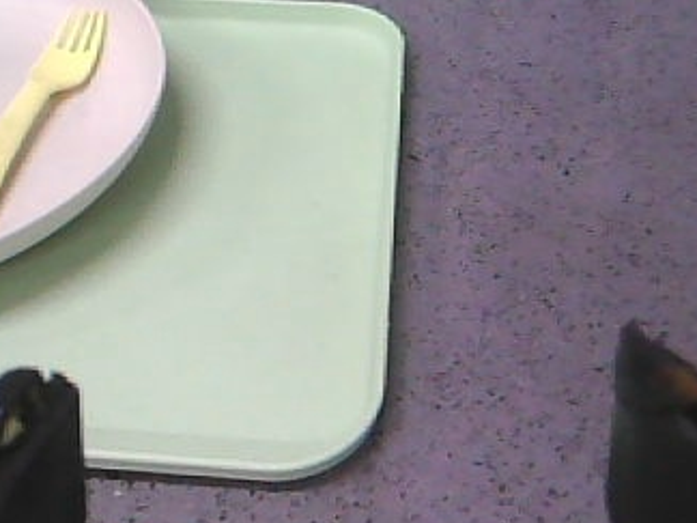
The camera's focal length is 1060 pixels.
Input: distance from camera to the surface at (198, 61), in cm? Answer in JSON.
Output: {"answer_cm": 48.7}
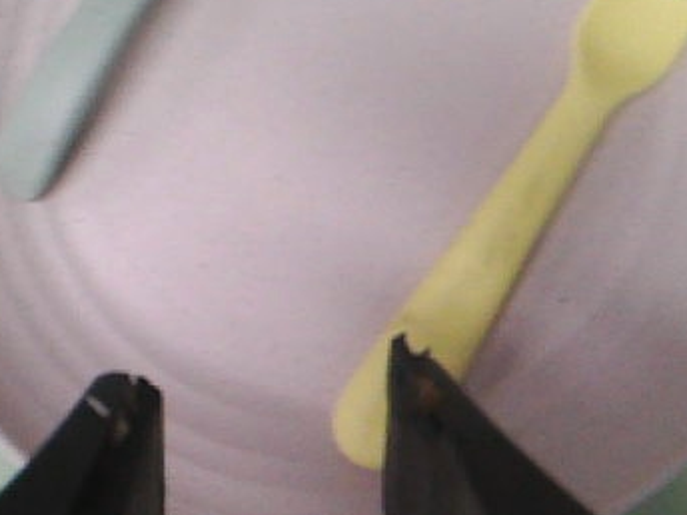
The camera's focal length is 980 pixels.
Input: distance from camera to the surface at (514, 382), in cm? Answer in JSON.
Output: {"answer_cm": 24.7}
